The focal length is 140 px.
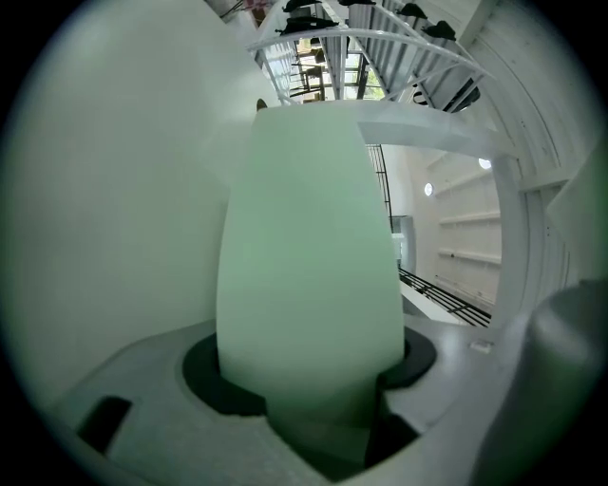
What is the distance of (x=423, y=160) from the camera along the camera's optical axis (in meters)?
4.76

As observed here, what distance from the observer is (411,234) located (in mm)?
5874

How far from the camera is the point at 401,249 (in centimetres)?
628.9

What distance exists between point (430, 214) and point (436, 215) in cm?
25.8

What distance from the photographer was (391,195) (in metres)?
5.67

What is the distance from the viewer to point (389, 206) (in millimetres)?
5827

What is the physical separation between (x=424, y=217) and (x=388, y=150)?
3386mm

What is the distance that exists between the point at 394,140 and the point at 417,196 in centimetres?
647.0

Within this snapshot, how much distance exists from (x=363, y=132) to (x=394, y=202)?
618.7 cm

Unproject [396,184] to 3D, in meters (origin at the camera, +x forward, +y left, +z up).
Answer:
(5.520, -3.989, 2.534)

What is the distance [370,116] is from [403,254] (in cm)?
722.6

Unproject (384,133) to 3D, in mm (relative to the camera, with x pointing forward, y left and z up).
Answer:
(759, -521, 729)

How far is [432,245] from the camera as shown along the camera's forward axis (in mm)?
5052

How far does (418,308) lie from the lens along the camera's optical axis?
232.6cm

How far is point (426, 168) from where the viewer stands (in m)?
4.74

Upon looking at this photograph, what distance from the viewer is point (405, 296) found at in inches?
115.52

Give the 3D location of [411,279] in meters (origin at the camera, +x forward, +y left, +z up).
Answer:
(4.223, -3.628, -1.319)
